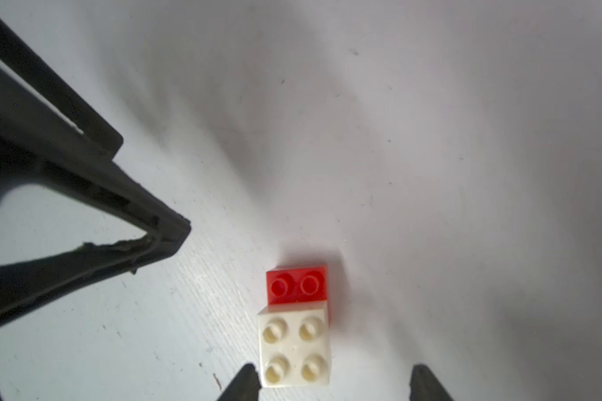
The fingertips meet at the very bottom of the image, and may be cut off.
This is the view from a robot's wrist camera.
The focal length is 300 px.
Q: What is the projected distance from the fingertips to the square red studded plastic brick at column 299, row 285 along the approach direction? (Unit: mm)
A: about 65 mm
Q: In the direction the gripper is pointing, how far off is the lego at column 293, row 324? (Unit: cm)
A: about 4 cm
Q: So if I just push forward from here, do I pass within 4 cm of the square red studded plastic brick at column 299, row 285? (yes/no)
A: yes
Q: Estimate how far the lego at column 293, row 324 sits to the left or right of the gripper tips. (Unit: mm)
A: 16 mm left
